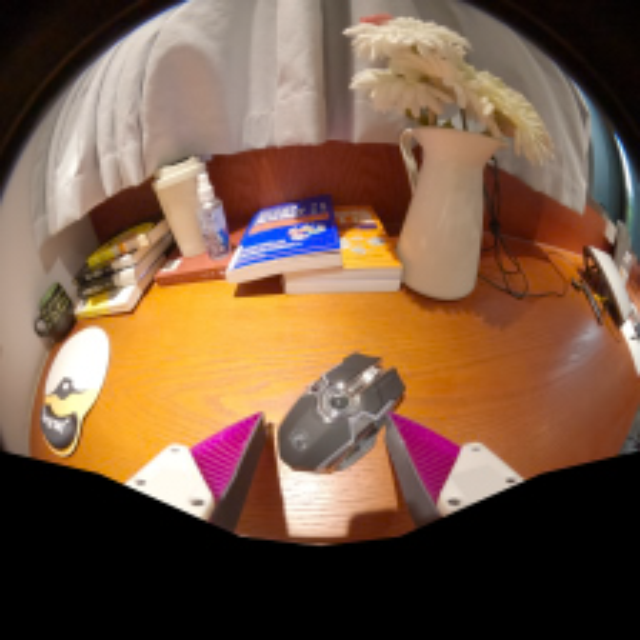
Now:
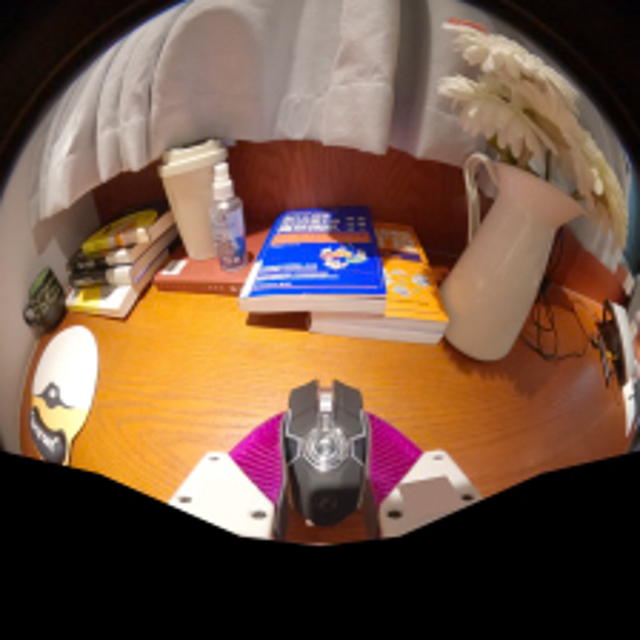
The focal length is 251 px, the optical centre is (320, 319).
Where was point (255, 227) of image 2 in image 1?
[237, 225]
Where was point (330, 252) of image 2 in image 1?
[296, 230]
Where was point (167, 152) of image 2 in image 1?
[158, 170]
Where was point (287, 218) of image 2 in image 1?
[262, 214]
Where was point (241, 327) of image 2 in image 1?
[230, 299]
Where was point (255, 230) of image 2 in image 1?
[237, 227]
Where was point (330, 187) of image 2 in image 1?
[294, 183]
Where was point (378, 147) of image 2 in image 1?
[314, 139]
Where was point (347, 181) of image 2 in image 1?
[308, 176]
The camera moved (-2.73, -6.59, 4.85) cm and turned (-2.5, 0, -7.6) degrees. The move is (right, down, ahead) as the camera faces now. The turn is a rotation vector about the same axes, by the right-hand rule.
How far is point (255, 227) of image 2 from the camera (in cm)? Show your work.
Match in image 1: (237, 225)
Lens distortion: too large to triangulate
Depth by eye: about 38.0 cm
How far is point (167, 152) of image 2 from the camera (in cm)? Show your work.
Match in image 1: (158, 170)
Lens distortion: too large to triangulate
Depth by eye: about 19.7 cm
